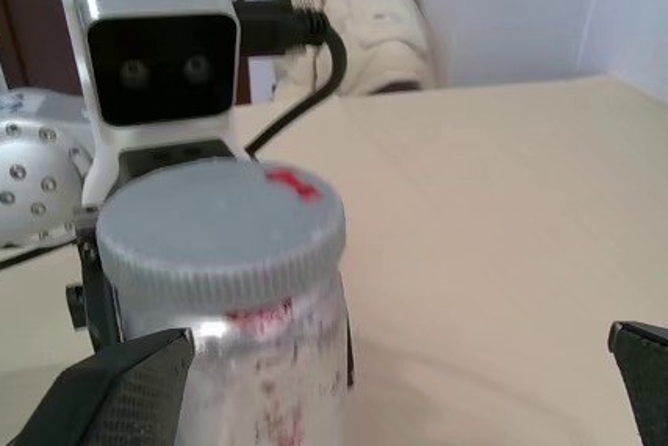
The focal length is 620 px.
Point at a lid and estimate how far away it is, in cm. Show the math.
Position in the image: (211, 233)
Edge pixels: (97, 235), (344, 235)
Apparent size = 344 - 97 = 247 px
Real size ≈ 5.0 cm
Distance = focal length × real size / apparent size = 620 × 5.0 / 247 = 12.6 cm
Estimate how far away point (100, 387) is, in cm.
7.3
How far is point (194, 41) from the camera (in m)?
0.172
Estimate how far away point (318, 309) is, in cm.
12.9
